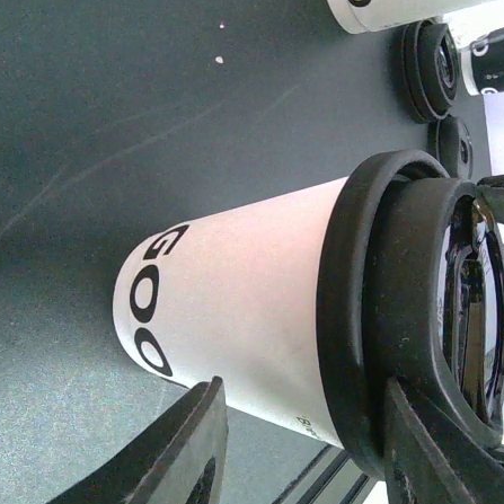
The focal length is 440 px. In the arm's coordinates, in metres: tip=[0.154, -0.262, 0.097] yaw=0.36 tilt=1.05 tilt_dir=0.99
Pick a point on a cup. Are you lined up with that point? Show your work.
Cup: pixel (245, 308)
Spot straight below the gripper: (305, 406)
Offset right in the image ≈ 0.001 m
Offset up in the image ≈ 0.021 m
Image right, in the arm's axes = (cos(yaw), sin(yaw)) = (cos(0.36), sin(0.36)) = (0.936, 0.352)
Image up, in the arm's axes = (-sin(yaw), cos(yaw)) = (-0.352, 0.936)
Move = offset right × image right + offset up × image up = 0.001 × (0.936, 0.352) + 0.021 × (-0.352, 0.936) = (-0.006, 0.020) m
Goal = tip + move = (0.154, -0.262) + (-0.006, 0.020) = (0.148, -0.242) m
Distance to move = √((-0.006)² + 0.020²) = 0.021 m
Lined up (within 0.02 m)? 0.021 ≥ 0.02, so no
